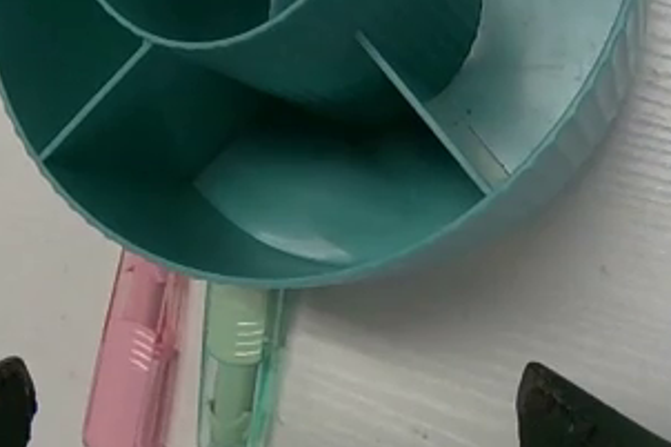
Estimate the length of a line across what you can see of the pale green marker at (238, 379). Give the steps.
True size ≈ 2.5 cm
Edge pixels: (201, 376), (278, 384)
Size in the image = √((278 − 201)² + (384 − 376)²) = 77 px
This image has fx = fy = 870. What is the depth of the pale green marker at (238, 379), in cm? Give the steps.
Distance = focal length × true size / size in the image = 870 × 2.5 / 77 = 28.2 cm
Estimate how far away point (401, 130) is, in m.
0.239
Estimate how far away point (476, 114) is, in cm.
23.0
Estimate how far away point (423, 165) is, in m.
0.238
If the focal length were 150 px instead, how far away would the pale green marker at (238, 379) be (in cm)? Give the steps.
Distance = focal length × true size / size in the image = 150 × 2.5 / 77 = 4.9 cm
